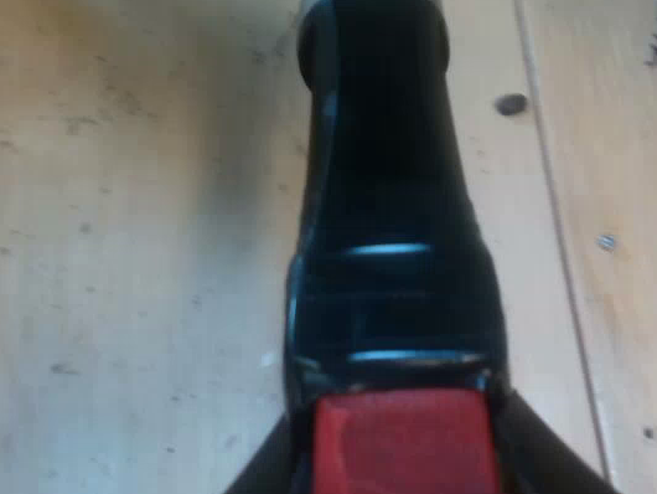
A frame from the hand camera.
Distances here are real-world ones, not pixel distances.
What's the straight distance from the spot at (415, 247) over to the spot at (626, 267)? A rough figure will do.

20 cm

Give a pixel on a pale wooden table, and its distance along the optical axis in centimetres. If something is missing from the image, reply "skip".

(122, 266), 28 cm

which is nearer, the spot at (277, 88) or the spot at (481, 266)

The spot at (481, 266)

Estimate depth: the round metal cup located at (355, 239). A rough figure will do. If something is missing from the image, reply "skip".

skip

